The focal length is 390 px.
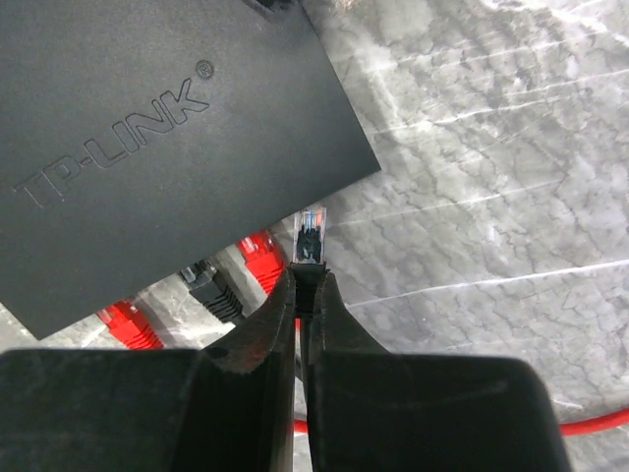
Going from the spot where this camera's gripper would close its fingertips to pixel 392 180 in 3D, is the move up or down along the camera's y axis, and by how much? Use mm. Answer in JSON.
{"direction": "up", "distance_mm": 40}

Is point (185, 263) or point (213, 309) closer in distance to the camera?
point (185, 263)

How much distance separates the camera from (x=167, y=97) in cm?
12.2

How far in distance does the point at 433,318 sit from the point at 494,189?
6.5cm

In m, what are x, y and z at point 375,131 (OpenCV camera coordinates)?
(0.021, -0.039, 0.149)

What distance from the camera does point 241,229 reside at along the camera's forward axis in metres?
0.138

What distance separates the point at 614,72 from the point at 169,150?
16.0cm

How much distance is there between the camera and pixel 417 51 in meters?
0.137

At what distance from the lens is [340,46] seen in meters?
0.138

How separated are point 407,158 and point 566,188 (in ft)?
0.217

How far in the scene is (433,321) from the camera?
181 mm

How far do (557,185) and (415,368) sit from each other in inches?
6.00

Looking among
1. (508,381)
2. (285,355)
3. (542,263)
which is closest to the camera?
(508,381)

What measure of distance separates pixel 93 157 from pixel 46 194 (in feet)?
0.079

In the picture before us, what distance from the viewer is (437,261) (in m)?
0.169

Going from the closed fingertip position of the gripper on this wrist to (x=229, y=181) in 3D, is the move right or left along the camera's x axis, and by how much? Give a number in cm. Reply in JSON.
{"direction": "left", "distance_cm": 2.6}

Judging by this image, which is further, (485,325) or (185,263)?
(485,325)

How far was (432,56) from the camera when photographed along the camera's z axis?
0.452 feet

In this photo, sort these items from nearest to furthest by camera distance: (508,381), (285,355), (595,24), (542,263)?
(508,381), (285,355), (595,24), (542,263)

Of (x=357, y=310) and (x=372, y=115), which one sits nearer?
(x=372, y=115)

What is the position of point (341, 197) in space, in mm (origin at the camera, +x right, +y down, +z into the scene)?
(8, -15, 159)

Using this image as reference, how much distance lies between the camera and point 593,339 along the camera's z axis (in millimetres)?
183

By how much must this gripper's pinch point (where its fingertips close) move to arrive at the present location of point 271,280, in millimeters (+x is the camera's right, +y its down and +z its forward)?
(-15, 1, 10)

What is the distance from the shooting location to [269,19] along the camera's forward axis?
4.45 inches

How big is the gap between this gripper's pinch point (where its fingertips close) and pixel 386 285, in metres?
0.043

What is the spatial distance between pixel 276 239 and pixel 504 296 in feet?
0.348

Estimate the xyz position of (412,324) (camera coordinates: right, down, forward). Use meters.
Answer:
(0.043, 0.043, 0.182)
